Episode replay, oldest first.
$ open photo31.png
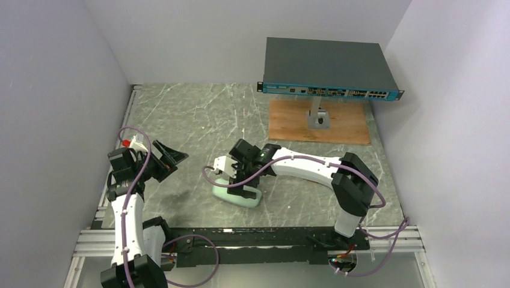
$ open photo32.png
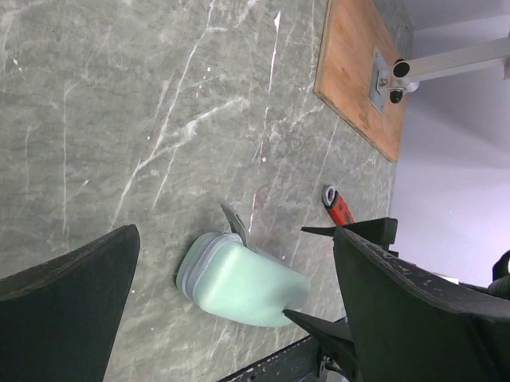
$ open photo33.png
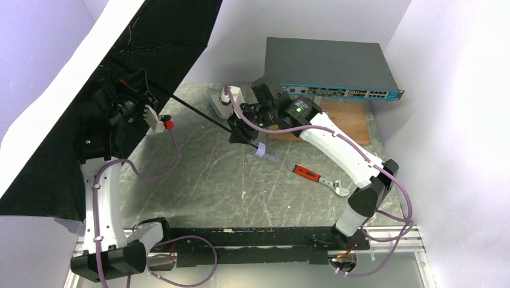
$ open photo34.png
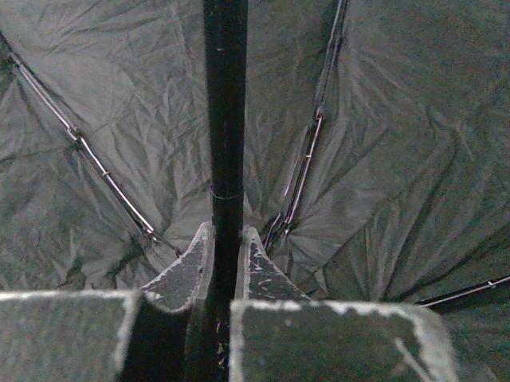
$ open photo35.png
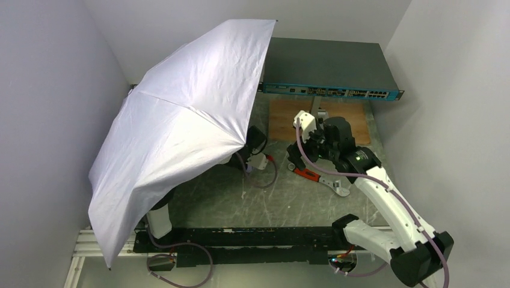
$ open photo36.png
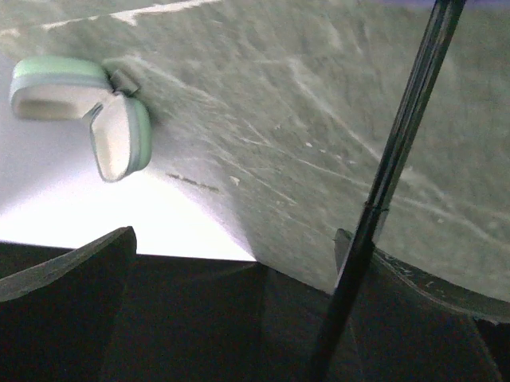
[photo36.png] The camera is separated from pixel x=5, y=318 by 6.8 cm.
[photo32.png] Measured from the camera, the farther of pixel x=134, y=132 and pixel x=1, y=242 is pixel x=134, y=132.
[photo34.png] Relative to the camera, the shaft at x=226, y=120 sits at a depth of 8.4 cm.
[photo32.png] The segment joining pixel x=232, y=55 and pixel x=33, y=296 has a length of 31.6 cm.
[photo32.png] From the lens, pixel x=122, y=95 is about 25.5 cm away.
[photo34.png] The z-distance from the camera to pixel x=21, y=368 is 2.9 cm.
